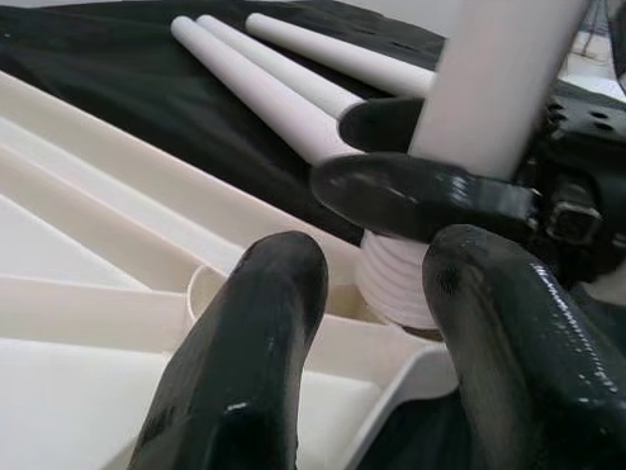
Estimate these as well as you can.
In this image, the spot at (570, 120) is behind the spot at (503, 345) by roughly 91 millimetres.
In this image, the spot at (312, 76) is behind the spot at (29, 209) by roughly 178 millimetres.
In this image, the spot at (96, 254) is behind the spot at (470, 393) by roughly 140 millimetres.
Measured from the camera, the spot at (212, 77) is 457 millimetres away.
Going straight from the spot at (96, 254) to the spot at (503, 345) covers 191 millimetres.
